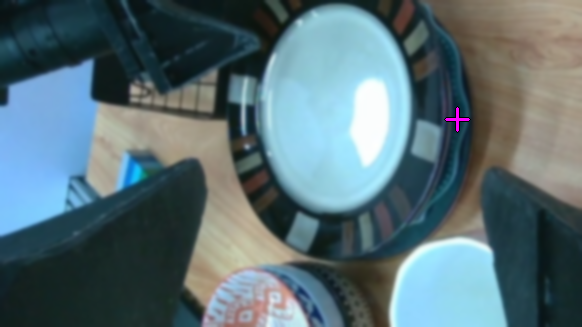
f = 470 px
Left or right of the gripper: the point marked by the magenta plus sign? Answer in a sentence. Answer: With respect to the fingers, the point marked by the magenta plus sign is located on the right.
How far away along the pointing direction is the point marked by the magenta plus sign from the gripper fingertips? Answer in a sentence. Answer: Only counting the approach direction, the point marked by the magenta plus sign is forward of the fingertip plane by 102 mm.
